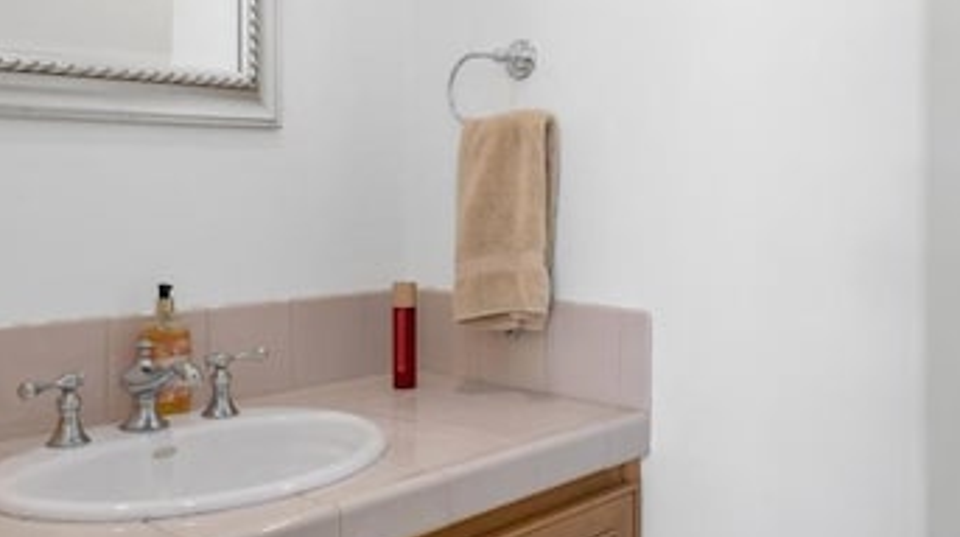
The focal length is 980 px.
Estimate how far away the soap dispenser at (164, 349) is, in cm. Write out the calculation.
Edges: (157, 285), (188, 412)
Actual span ≈ 19.3 cm
Span in the image = √((188 - 157)² + (412 - 285)²) = 131 px
Depth = focal length × actual span / span in the image = 980 × 19.3 / 131 = 144.4 cm
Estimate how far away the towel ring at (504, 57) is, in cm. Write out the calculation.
Edges: (445, 104), (535, 47)
Actual span ≈ 18.4 cm
Span in the image = √((535 - 445)² + (104 - 47)²) = 107 px
Depth = focal length × actual span / span in the image = 980 × 18.4 / 107 = 168.5 cm
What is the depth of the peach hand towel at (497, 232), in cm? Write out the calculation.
Edges: (508, 111), (501, 329)
Actual span ≈ 35.9 cm
Span in the image = √((508 - 501)² + (329 - 111)²) = 218 px
Depth = focal length × actual span / span in the image = 980 × 35.9 / 218 = 161.4 cm
